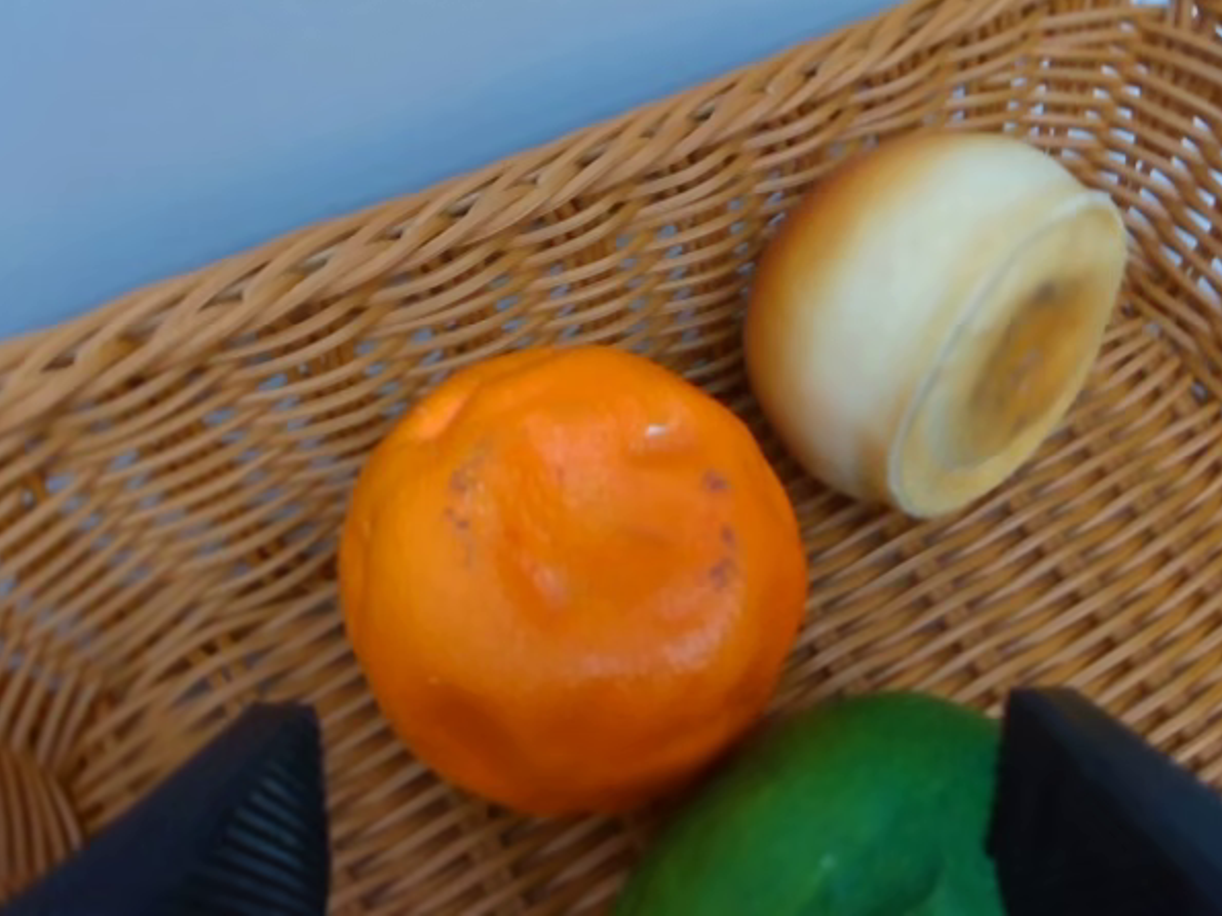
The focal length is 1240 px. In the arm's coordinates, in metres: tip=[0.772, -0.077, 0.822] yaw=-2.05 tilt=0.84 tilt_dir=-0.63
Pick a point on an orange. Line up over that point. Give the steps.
Orange: pixel (578, 576)
Going straight down, the gripper lands at: (586, 814)
Error right in the picture ≈ -0.002 m
Error up in the picture ≈ 0.030 m
Picture right, in the arm's axes = (cos(yaw), sin(yaw)) = (cos(-2.05), sin(-2.05)) = (-0.461, -0.887)
Picture up, in the arm's axes = (-sin(yaw), cos(yaw)) = (0.887, -0.461)
Move = error right * picture right + error up * picture up = -0.002 * (-0.461, -0.887) + 0.030 * (0.887, -0.461) = (0.028, -0.012) m
New position = tip + move = (0.772, -0.077) + (0.028, -0.012) = (0.800, -0.089) m
Length of the move = sqrt(0.028^2 + (-0.012)^2) = 0.030 m
Lined up before the move (within 0.02 m)? 0.030 >= 0.02, so no
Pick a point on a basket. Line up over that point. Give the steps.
Basket: pixel (161, 448)
Going straight down, the gripper lands at: (586, 814)
Error right in the picture ≈ -0.066 m
Error up in the picture ≈ 0.057 m
Picture right, in the arm's axes = (cos(yaw), sin(yaw)) = (cos(-2.05), sin(-2.05)) = (-0.461, -0.887)
Picture up, in the arm's axes = (-sin(yaw), cos(yaw)) = (0.887, -0.461)
Move = error right * picture right + error up * picture up = -0.066 * (-0.461, -0.887) + 0.057 * (0.887, -0.461) = (0.081, 0.032) m
New position = tip + move = (0.772, -0.077) + (0.081, 0.032) = (0.853, -0.045) m
Length of the move = sqrt(0.081^2 + 0.032^2) = 0.087 m
Lined up before the move (within 0.02 m)? 0.087 >= 0.02, so no
